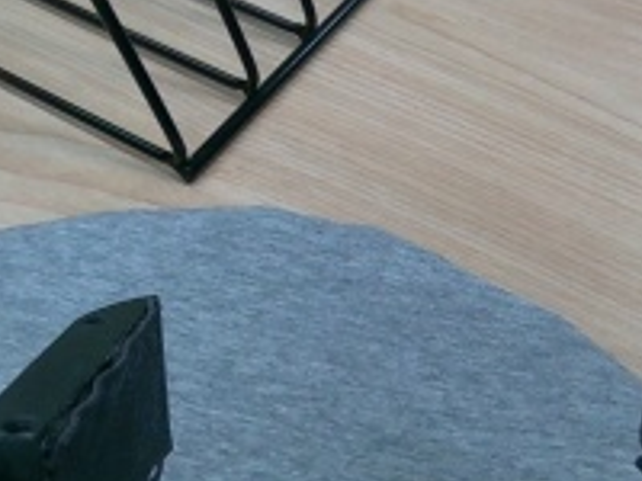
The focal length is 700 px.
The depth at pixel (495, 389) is 0.14 metres.
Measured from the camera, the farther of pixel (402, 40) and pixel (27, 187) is pixel (402, 40).
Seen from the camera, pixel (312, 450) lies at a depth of 0.14 metres.
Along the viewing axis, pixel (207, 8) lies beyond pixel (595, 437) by 0.09 metres.
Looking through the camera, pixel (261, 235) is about 0.17 metres away.
